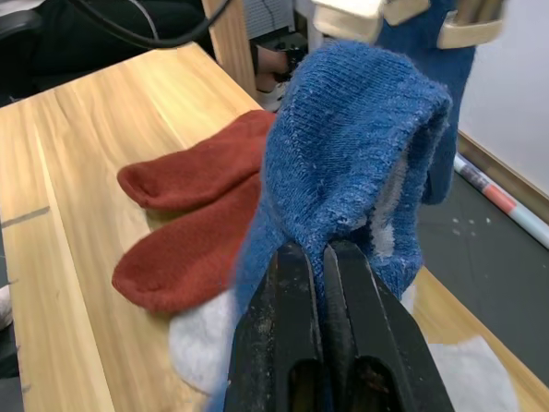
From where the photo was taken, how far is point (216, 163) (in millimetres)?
369

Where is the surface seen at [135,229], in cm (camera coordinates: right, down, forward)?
(-12.7, 2.1, 33.0)

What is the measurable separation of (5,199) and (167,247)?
206mm

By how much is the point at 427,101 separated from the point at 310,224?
0.180 ft

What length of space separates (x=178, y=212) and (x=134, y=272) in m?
0.076

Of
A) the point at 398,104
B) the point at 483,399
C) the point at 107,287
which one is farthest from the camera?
the point at 107,287

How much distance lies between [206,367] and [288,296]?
196 millimetres

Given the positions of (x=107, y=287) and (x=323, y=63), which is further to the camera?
(x=107, y=287)

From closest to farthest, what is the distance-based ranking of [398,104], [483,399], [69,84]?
[398,104]
[483,399]
[69,84]

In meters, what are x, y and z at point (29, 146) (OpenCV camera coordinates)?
(-0.289, -0.070, 0.427)

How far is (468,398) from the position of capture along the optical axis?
0.702 feet

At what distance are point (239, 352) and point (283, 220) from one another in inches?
1.89

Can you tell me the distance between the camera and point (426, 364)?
0.196 feet

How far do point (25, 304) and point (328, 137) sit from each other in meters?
0.287

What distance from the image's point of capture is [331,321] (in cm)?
7.0

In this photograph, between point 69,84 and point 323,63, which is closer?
point 323,63

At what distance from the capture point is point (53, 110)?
47.1 centimetres

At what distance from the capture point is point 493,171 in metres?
1.080

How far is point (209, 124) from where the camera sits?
0.419 m

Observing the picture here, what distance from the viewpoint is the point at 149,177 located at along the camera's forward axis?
1.140 ft

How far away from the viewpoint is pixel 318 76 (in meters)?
0.111

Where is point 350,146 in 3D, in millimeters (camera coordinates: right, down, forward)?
(23, -18, 108)

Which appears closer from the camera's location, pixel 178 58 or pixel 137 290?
pixel 137 290
